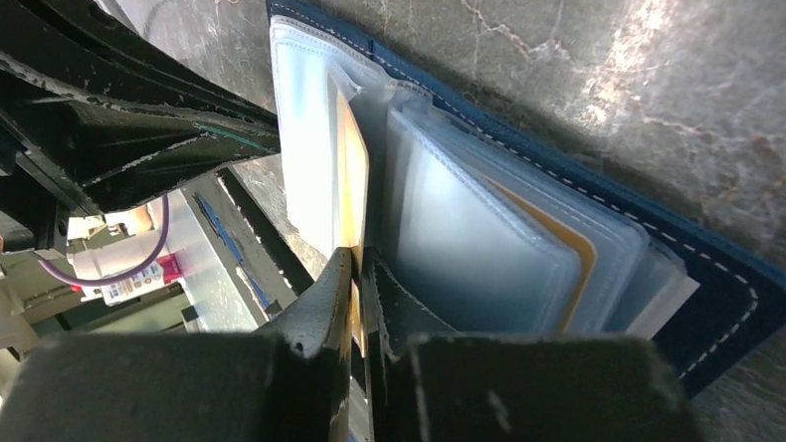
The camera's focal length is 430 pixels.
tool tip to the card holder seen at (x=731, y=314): 0.10m
